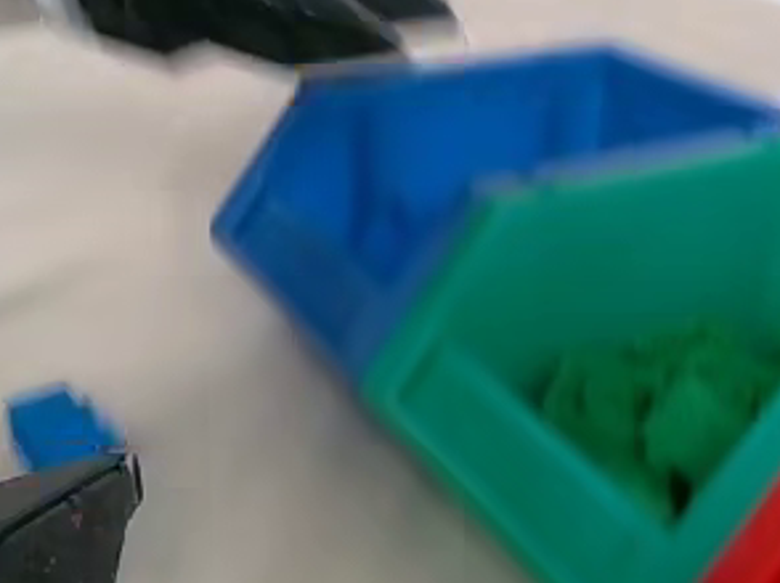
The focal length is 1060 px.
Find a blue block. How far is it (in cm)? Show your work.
Pixel: (54, 422)
Endpoints: (11, 437), (99, 415)
Apparent size = sqrt((99 - 11)**2 + (437 - 415)**2) = 91 px
True size ~ 2.4 cm
Distance = focal length * true size / apparent size = 1060 * 2.4 / 91 = 28.0 cm
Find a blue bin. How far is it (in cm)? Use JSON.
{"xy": [362, 189], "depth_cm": 38.4}
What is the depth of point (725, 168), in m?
0.312
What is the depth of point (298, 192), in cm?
37.0
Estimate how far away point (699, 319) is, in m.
0.334
